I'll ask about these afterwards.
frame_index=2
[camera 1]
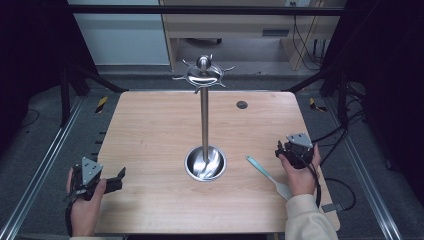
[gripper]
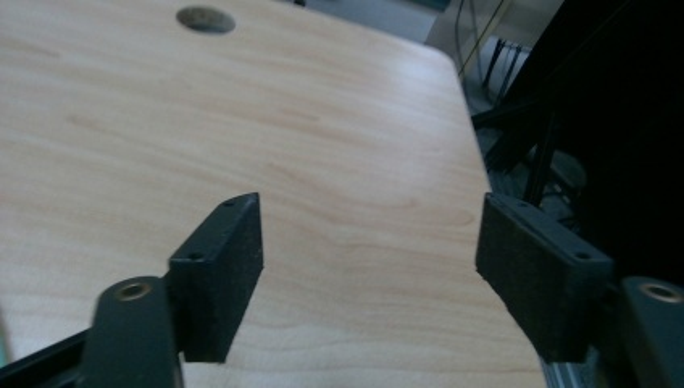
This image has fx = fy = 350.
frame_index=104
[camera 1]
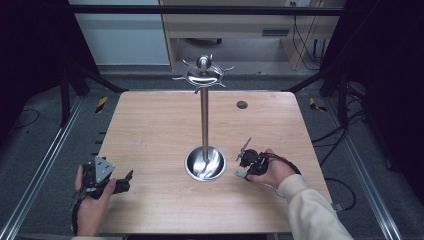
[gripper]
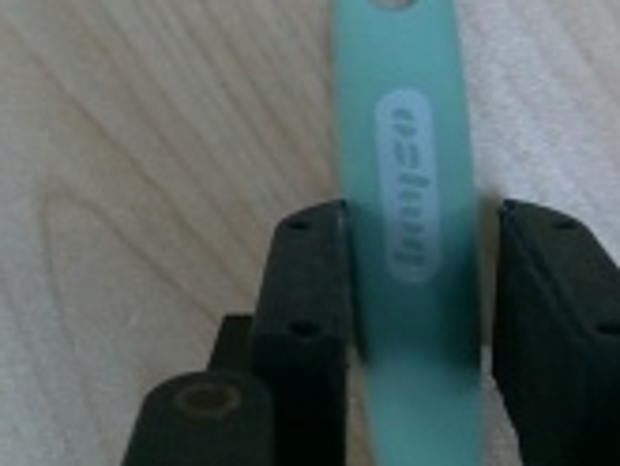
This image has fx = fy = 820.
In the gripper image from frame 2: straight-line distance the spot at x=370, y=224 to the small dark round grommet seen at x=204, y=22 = 23.8 cm.
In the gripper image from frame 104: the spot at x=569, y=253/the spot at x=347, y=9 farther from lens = The spot at x=347, y=9.
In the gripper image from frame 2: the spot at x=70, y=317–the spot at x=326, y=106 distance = 20.4 cm.
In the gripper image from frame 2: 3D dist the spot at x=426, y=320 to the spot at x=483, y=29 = 136.3 cm.
